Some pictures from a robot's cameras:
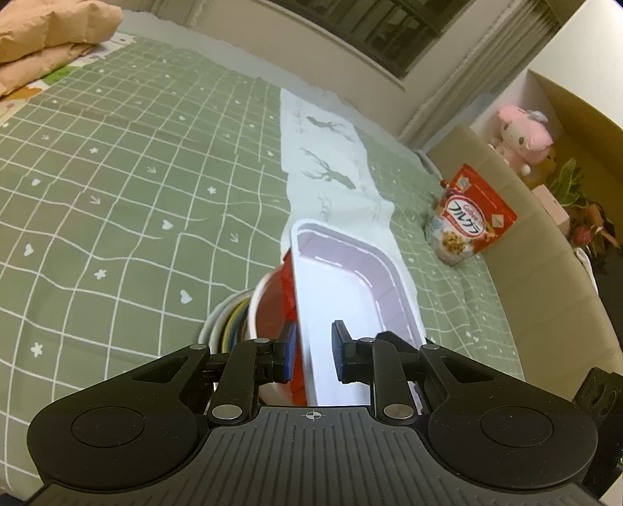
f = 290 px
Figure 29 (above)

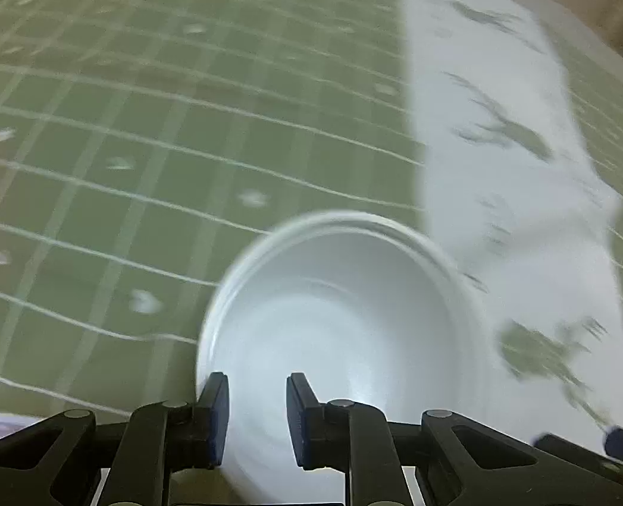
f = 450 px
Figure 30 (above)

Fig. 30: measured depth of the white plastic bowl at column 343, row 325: 20.1 cm
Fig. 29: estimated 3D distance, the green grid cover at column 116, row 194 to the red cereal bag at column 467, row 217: 80.0 cm
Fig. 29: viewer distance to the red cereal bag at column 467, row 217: 72.7 cm
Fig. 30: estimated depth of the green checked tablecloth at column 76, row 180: 27.2 cm
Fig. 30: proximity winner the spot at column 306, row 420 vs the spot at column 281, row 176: the spot at column 306, row 420
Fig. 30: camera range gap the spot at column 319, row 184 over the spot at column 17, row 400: 13.1 cm
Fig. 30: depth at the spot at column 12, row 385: 20.0 cm
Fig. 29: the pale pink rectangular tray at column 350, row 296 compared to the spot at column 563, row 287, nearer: the pale pink rectangular tray at column 350, row 296
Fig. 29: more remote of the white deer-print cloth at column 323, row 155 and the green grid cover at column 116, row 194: the white deer-print cloth
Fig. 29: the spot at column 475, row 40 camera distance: 148.4 cm
